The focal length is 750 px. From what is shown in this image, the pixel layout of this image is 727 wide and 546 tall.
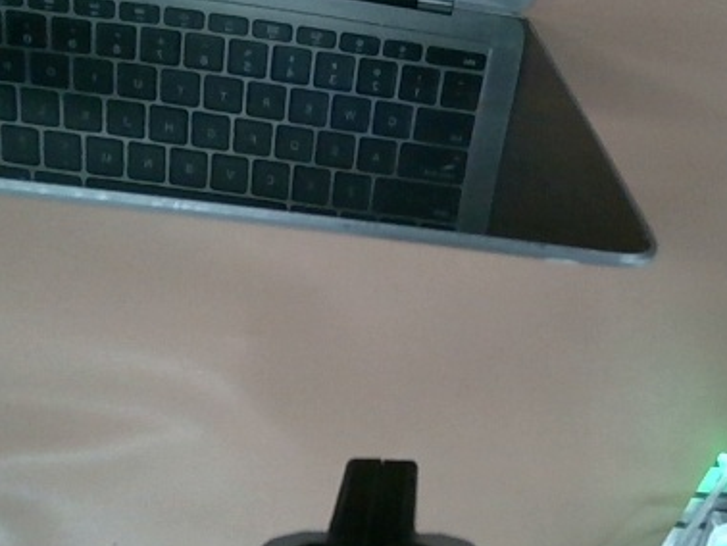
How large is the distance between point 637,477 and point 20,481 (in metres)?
0.442

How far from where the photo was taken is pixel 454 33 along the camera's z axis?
0.298 meters

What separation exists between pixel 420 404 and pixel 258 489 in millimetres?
147

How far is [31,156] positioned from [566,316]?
12.22 inches

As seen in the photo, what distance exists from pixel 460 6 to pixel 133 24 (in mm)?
134

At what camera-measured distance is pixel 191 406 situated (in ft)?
1.637

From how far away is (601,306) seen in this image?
0.427m

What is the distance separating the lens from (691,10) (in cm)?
31.5

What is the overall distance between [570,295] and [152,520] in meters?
0.363

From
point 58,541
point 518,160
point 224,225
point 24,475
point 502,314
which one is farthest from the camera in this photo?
point 58,541

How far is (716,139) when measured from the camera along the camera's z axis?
354 mm

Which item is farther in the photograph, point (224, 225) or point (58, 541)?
point (58, 541)

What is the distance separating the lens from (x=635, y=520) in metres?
0.560

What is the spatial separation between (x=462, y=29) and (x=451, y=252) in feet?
0.458

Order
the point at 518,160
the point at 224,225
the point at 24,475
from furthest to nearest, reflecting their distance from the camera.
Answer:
the point at 24,475 > the point at 224,225 > the point at 518,160

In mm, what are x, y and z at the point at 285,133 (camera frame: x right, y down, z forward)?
(-23, -43, 229)

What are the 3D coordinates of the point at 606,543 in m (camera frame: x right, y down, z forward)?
(0.193, 0.214, 0.582)

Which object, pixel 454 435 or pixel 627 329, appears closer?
pixel 627 329

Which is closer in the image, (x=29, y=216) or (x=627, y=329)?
(x=29, y=216)

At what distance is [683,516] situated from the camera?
55.7 cm

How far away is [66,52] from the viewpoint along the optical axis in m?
0.266

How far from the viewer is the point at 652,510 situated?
55.2 centimetres

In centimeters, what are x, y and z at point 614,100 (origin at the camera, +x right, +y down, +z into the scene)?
(12.1, -8.3, 34.5)
